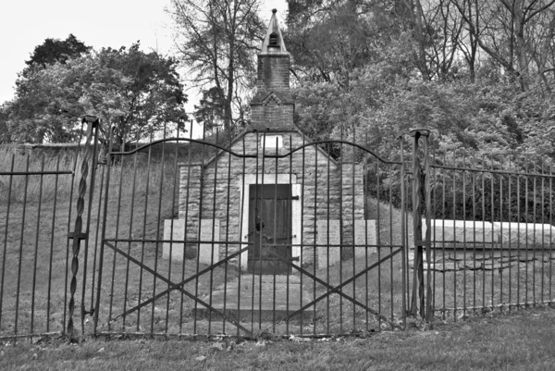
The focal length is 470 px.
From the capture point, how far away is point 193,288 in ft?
27.9

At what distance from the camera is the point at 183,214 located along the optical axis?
40.5 feet

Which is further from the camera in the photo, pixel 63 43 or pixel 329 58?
pixel 63 43

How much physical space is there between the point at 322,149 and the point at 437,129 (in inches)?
139

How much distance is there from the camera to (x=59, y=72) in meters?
21.9

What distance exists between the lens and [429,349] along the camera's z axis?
4.24 meters

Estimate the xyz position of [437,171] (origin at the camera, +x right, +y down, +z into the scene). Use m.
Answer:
(4.04, -0.35, 11.77)

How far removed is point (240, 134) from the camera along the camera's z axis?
11.8m

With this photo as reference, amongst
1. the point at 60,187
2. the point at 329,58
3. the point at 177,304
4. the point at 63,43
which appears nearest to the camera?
the point at 177,304

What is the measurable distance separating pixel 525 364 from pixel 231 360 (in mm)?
2434

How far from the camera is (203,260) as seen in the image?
11.4 m

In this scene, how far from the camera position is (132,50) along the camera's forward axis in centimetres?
2491

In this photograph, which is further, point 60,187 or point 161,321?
point 60,187

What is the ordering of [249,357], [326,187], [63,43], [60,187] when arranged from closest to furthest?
1. [249,357]
2. [326,187]
3. [60,187]
4. [63,43]

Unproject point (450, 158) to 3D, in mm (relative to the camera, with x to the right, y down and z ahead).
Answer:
(4418, -683, 11914)

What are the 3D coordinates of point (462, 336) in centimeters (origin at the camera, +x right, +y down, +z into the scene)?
(184, 151, 468)

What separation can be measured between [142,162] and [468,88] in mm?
13089

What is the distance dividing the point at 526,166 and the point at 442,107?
26.4 ft

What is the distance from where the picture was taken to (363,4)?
67.5 feet

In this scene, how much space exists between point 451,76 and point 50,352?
17041 millimetres

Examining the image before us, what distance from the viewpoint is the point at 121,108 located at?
72.8ft

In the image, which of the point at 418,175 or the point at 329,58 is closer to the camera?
the point at 418,175

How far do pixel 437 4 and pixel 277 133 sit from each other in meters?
11.6
